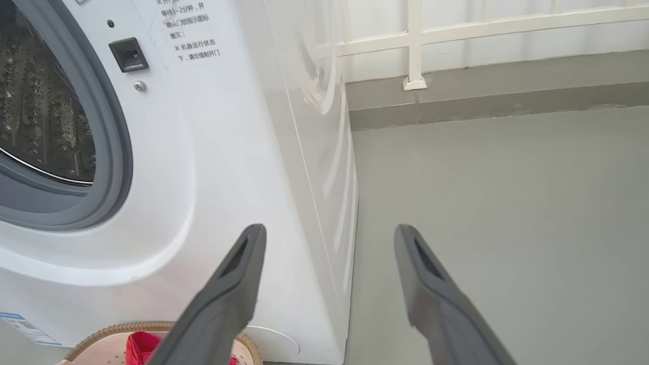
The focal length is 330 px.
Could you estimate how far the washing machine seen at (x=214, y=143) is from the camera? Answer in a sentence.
The distance from the camera to the washing machine seen at (x=214, y=143) is 25.7 centimetres.
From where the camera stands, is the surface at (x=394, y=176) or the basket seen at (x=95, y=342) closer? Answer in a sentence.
Between the surface at (x=394, y=176) and the basket seen at (x=95, y=342), the lens is nearest to the basket seen at (x=95, y=342).
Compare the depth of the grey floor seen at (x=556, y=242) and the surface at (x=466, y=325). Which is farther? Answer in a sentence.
Between the grey floor seen at (x=556, y=242) and the surface at (x=466, y=325), the greater distance from the camera belongs to the grey floor seen at (x=556, y=242).
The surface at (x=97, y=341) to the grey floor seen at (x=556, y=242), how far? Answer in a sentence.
From the surface at (x=97, y=341) to the grey floor seen at (x=556, y=242) it is 81.1 centimetres.
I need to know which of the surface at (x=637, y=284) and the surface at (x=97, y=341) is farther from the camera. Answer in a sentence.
Comparing how far the surface at (x=637, y=284) and the surface at (x=97, y=341) are from the camera, the farther is the surface at (x=637, y=284).
